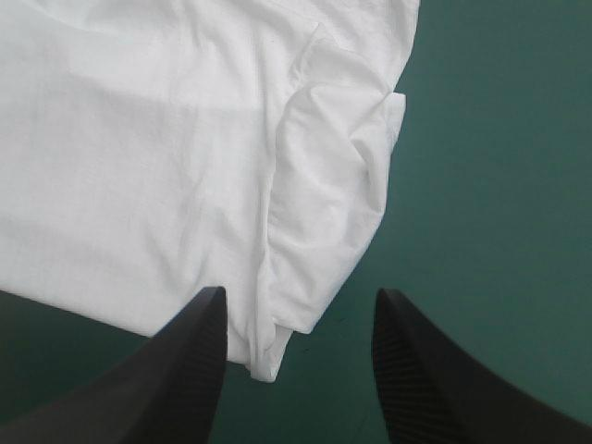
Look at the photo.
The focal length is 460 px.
**What's the z-distance of the point at (135, 228) from the camera?
Options: 33 cm | 62 cm**
33 cm

**For this image, determine the depth of the point at (585, 286).
Options: 15 cm | 32 cm**
32 cm

**How far does the camera sit from the point at (483, 114)?
Options: 7 cm | 33 cm | 15 cm | 3 cm**
33 cm

**Depth estimate for the point at (398, 221), please.
Options: 56 cm | 33 cm**
33 cm

**Is the point at (223, 32) less than 50 cm away from where the picture was taken?
Options: Yes | No**
Yes

